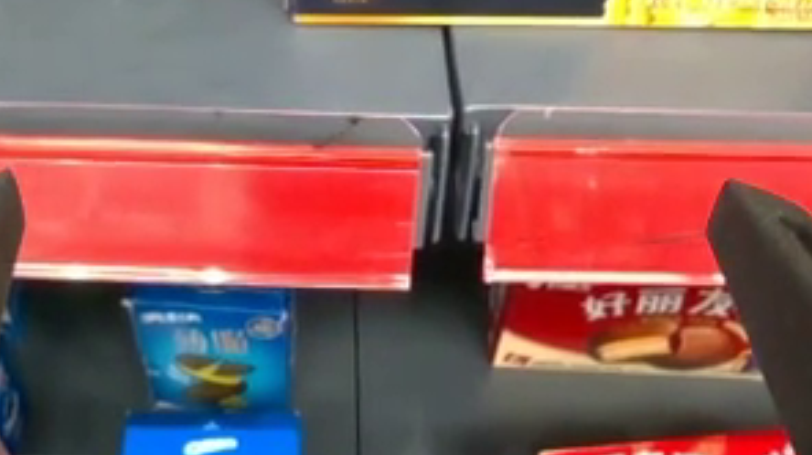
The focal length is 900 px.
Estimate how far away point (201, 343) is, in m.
0.549
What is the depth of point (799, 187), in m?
0.229
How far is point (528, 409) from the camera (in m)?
0.610
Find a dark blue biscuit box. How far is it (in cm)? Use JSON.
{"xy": [212, 330], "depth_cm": 54.2}
